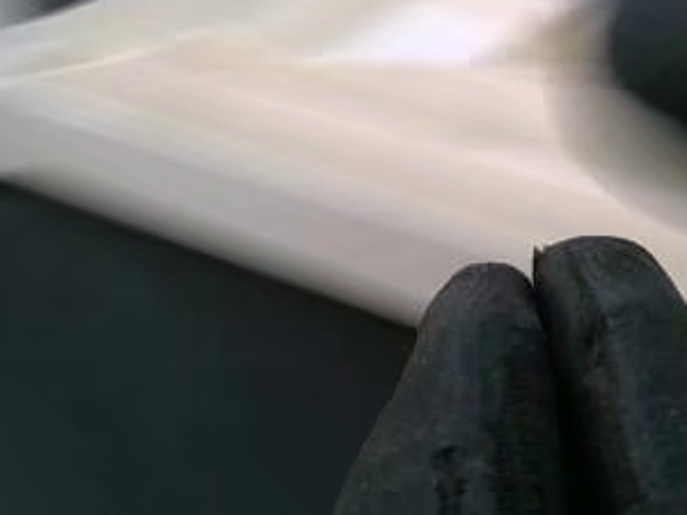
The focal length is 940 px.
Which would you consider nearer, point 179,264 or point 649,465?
point 649,465

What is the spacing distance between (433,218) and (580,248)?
0.191 m

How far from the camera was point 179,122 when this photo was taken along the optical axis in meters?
0.323

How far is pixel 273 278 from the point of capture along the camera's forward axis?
0.297m

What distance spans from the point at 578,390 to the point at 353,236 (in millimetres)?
213

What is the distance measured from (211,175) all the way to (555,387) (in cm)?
23.9

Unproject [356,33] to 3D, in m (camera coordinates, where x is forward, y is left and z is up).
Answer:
(0.413, -0.006, 0.099)

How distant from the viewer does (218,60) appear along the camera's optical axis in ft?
1.216

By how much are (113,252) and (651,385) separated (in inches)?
10.19

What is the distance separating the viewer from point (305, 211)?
290mm

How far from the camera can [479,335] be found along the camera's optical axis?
0.076 meters

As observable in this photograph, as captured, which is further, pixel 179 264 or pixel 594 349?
pixel 179 264

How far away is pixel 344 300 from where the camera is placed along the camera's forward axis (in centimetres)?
28.9

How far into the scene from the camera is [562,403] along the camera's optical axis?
7.4cm

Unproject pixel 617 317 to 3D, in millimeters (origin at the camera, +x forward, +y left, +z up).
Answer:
(75, -22, -5)

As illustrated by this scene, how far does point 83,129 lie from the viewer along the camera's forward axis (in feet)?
1.048

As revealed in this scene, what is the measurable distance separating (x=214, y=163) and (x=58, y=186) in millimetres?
61

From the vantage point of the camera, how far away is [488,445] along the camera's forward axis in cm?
6.5

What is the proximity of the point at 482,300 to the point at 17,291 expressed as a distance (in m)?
0.236

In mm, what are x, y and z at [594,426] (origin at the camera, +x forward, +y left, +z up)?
(68, -19, -13)
